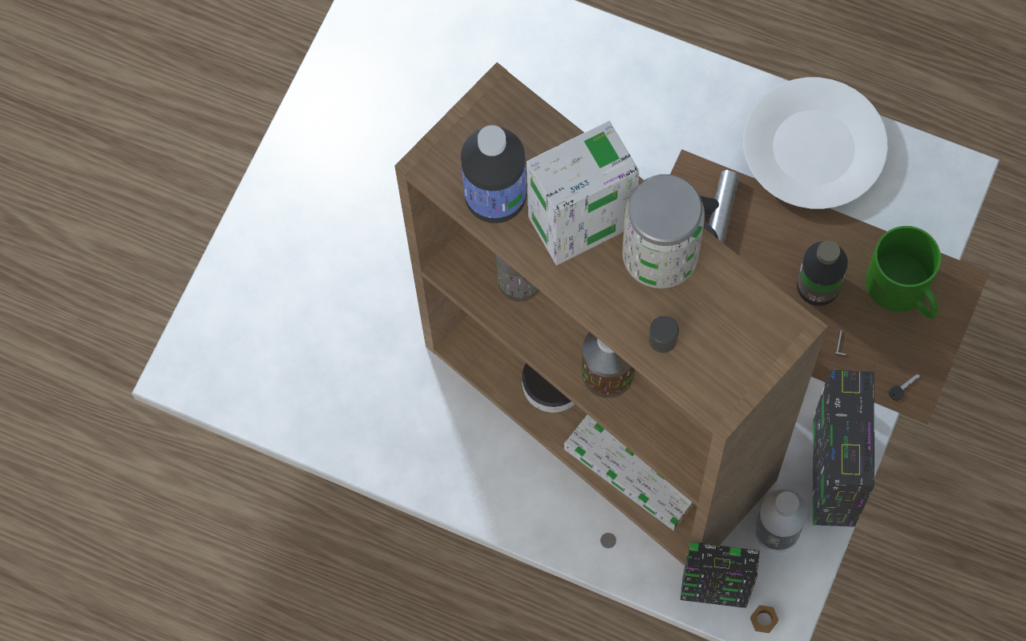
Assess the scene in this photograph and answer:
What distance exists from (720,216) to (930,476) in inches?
33.03

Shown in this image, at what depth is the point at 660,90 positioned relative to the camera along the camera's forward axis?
3.254 meters

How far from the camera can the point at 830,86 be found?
323.0 cm

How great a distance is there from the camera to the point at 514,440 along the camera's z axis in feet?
10.098

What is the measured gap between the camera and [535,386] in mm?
3049

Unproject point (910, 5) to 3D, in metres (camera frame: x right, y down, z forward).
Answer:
(0.719, -0.571, 4.067)

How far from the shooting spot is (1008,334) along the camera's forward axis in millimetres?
3848

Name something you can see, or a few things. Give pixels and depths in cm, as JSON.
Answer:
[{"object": "plate", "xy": [815, 143], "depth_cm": 321.6}, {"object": "box", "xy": [580, 191], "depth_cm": 235.9}]

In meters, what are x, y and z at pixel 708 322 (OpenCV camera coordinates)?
(0.215, 0.002, 2.472)

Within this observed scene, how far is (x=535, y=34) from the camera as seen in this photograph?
10.791 ft

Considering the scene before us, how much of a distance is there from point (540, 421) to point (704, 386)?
64.8 cm

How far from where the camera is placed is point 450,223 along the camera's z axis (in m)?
2.789

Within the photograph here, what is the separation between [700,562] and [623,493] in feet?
0.751

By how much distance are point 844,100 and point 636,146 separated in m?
0.307

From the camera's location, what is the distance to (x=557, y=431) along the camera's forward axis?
120.60 inches

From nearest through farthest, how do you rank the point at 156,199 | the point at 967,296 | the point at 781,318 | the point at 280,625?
the point at 781,318
the point at 967,296
the point at 280,625
the point at 156,199

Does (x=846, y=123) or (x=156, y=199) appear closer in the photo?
(x=846, y=123)

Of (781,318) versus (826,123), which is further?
(826,123)
